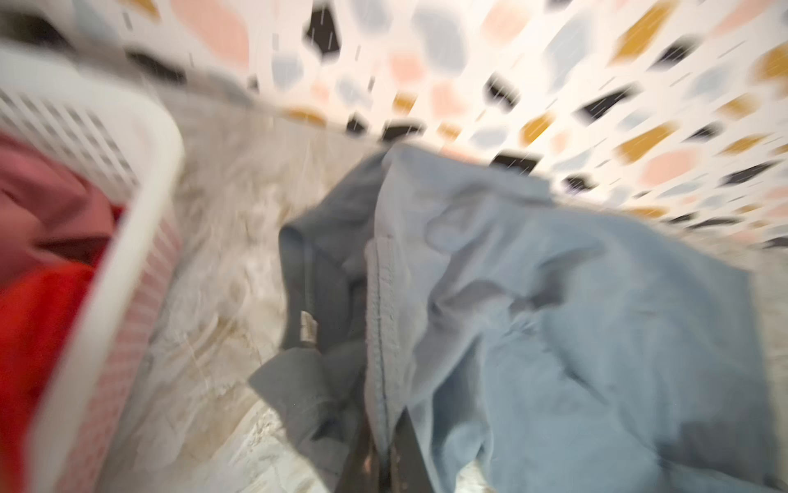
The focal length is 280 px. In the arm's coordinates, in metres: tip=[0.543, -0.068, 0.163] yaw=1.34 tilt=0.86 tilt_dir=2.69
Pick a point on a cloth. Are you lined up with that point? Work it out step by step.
Cloth: pixel (564, 350)
Going straight down, the gripper lands at: (342, 390)
Offset right in the picture ≈ 0.228 m
Offset up in the picture ≈ 0.032 m
Picture right, in the arm's axes = (cos(yaw), sin(yaw)) = (cos(1.34), sin(1.34)) = (0.229, 0.973)
Picture up, in the arm's axes = (-sin(yaw), cos(yaw)) = (-0.973, 0.229)
Move = offset right × picture right + offset up × picture up = 0.228 × (0.229, 0.973) + 0.032 × (-0.973, 0.229) = (0.021, 0.229) m
Target = tip + move = (0.543, -0.068) + (0.021, 0.229) = (0.564, 0.161) m
Length of the move = √(0.021² + 0.229²) = 0.230 m
Lined up (within 0.02 m)? 0.230 ≥ 0.02, so no
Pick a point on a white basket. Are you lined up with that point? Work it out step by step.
White basket: pixel (86, 118)
Going straight down, the gripper lands at: (342, 390)
Offset right in the picture ≈ -0.155 m
Offset up in the picture ≈ 0.135 m
Picture right, in the arm's axes = (cos(yaw), sin(yaw)) = (cos(1.34), sin(1.34)) = (0.229, 0.973)
Picture up, in the arm's axes = (-sin(yaw), cos(yaw)) = (-0.973, 0.229)
Move = offset right × picture right + offset up × picture up = -0.155 × (0.229, 0.973) + 0.135 × (-0.973, 0.229) = (-0.167, -0.120) m
Target = tip + move = (0.543, -0.068) + (-0.167, -0.120) = (0.376, -0.188) m
Length of the move = √((-0.167)² + (-0.120)²) = 0.206 m
Lined up (within 0.02 m)? 0.206 ≥ 0.02, so no
